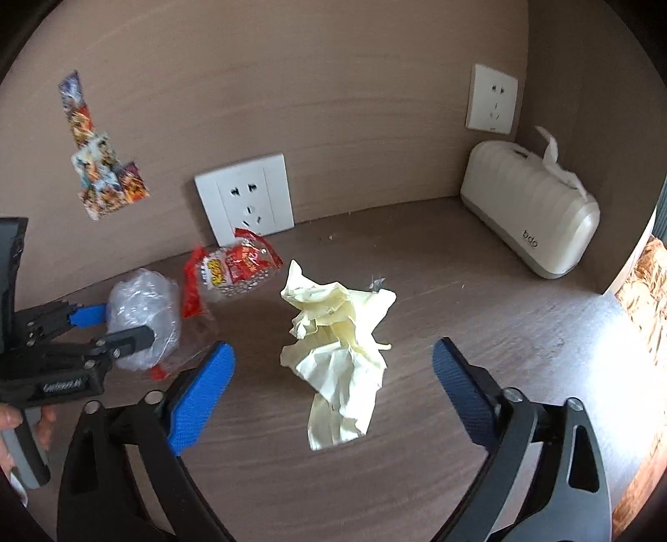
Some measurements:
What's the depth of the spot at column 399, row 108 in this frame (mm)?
209 millimetres
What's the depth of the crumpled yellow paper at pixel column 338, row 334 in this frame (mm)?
122 millimetres
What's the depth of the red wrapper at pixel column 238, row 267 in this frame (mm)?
201 millimetres
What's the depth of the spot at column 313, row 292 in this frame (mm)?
124 millimetres
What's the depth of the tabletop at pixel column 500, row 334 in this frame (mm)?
169 millimetres
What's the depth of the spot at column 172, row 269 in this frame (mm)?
239 millimetres
